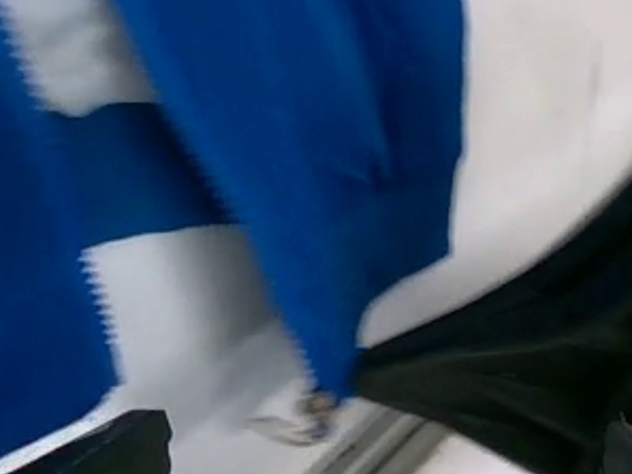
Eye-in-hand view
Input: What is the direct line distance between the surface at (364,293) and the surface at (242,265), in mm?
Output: ~60 mm
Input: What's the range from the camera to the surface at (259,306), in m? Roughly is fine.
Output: ~0.31 m
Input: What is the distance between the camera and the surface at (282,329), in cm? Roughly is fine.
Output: ~31 cm
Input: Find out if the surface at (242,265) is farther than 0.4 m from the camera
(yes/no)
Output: no
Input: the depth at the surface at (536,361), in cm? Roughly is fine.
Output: ~23 cm
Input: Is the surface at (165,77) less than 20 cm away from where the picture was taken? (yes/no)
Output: no
